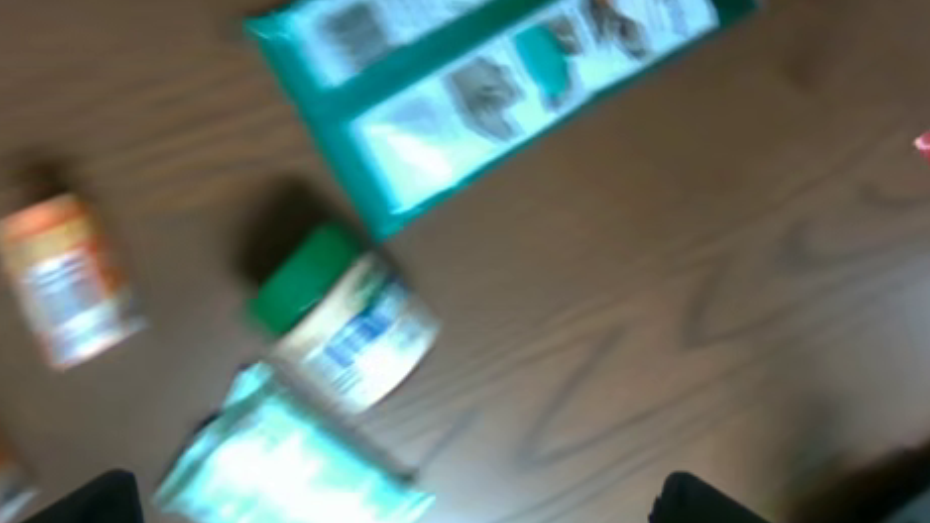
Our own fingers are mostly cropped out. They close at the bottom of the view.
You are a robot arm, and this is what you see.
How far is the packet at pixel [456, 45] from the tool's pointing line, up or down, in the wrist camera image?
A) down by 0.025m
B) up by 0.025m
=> B
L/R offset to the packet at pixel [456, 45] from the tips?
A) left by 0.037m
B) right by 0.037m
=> B
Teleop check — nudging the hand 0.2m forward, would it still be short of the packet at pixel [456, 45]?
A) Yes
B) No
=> A
